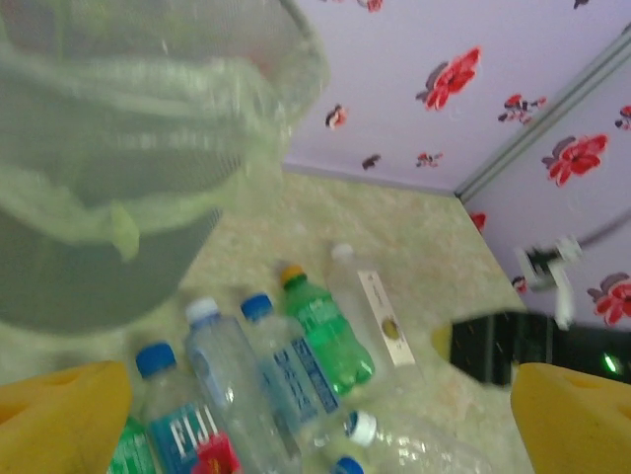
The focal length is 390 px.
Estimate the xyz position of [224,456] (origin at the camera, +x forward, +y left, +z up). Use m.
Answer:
(0.298, 0.071, -0.170)

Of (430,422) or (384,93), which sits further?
(384,93)

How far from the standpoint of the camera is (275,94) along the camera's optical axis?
197 mm

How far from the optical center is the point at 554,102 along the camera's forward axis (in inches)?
29.99

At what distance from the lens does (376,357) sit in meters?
0.451

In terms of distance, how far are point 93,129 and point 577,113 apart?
870 millimetres

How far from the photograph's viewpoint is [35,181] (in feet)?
0.567

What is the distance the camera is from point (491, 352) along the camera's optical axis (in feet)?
0.998

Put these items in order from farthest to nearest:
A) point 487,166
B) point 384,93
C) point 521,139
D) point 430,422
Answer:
point 487,166
point 521,139
point 384,93
point 430,422

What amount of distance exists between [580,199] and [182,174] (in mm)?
796

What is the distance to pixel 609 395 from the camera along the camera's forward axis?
7.0 centimetres

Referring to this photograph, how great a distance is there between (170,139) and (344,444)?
369 mm

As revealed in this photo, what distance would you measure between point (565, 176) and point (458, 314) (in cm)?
38.3

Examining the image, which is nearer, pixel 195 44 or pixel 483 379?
pixel 483 379

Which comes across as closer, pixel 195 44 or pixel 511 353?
pixel 511 353

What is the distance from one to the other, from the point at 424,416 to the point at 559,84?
0.659 metres

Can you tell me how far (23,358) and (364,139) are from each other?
0.569m

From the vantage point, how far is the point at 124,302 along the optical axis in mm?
330

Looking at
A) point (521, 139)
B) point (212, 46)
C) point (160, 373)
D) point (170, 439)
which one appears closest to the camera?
point (170, 439)

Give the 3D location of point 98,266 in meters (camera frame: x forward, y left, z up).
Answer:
(0.255, 0.144, -0.020)

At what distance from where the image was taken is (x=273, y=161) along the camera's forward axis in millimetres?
228

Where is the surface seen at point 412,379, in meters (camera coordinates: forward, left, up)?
(0.431, -0.108, -0.159)

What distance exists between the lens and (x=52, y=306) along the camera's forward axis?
29.9cm
